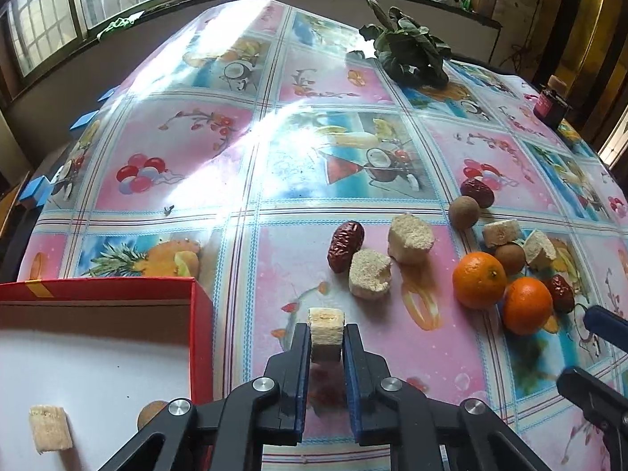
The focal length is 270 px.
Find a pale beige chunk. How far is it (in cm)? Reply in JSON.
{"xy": [327, 340], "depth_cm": 11.1}
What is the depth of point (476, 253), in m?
0.14
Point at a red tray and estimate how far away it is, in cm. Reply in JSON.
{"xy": [92, 284], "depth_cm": 11.4}
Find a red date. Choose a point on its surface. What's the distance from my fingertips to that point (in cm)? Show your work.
Where the fingertips would meet: at (324, 339), depth ≈ 13.1 cm
Red date: at (346, 247), depth ≈ 15.0 cm
Forward = object depth - fingertip depth = 15.0 - 13.1 = 1.9 cm
Right of the fingertips ≈ 1.2 cm
Down from the fingertips ≈ -4.6 cm
Distance = √(forward² + right² + down²) = √(1.9² + 1.2² + (-4.6)²) = 5.1 cm
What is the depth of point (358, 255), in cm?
14.8
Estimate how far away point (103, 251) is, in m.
0.16
